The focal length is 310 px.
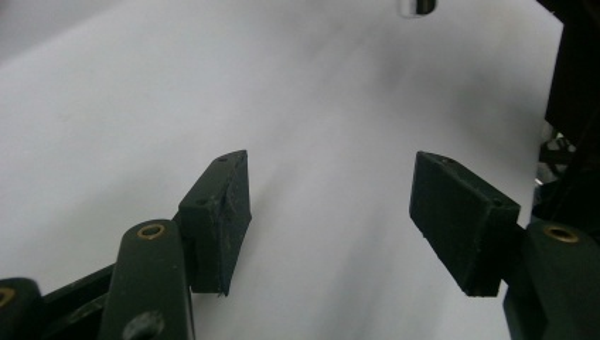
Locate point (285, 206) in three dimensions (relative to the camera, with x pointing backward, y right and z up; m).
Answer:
(-0.152, -0.007, -0.018)

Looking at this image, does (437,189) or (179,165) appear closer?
(437,189)

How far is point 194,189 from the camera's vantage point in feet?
0.256

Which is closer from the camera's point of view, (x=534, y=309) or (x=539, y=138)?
(x=534, y=309)

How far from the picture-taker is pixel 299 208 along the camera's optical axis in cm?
15.4

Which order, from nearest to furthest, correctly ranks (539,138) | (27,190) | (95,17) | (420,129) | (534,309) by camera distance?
(534,309)
(27,190)
(95,17)
(420,129)
(539,138)

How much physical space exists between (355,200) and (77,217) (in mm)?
127

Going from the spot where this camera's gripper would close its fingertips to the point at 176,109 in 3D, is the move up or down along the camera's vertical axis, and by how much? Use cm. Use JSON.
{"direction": "up", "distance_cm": 3.2}

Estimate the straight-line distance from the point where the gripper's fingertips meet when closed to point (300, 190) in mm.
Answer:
48

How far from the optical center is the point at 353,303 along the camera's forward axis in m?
0.146

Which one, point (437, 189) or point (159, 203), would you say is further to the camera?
point (159, 203)

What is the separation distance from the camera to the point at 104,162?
131mm

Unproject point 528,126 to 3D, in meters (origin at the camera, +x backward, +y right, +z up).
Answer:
(-0.249, 0.187, 0.036)

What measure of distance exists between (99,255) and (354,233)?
0.373 ft

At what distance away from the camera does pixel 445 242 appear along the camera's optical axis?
0.087m

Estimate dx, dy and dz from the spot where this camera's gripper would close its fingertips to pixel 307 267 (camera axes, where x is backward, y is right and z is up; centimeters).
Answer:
(-3.3, -0.6, -4.4)

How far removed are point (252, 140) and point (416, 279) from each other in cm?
11.3

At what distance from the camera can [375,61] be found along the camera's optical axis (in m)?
0.215

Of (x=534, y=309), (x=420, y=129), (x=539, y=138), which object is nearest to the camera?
(x=534, y=309)

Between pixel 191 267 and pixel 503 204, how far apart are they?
0.074m

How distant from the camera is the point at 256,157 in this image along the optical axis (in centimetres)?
15.6

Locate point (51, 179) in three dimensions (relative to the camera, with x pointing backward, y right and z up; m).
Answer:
(-0.122, -0.099, -0.004)

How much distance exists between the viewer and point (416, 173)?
0.353 feet

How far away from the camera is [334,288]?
0.477 feet

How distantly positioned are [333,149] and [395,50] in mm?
106

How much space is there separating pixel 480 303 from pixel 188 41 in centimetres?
21.8

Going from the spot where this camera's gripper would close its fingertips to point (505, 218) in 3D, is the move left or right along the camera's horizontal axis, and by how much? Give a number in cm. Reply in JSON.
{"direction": "right", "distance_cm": 3.7}
